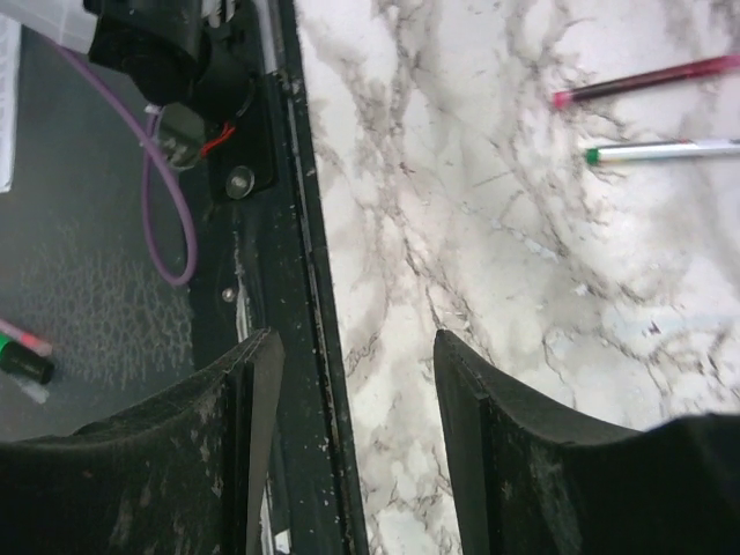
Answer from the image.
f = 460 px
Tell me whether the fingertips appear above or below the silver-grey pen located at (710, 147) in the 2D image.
In the 2D image, the fingertips are below the silver-grey pen located at (710, 147).
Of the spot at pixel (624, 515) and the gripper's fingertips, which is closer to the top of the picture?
The gripper's fingertips are nearer the top of the picture than the spot at pixel (624, 515).
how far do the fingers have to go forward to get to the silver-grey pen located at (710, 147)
About 15.2 cm along the axis.
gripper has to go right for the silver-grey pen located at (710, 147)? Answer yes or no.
Yes
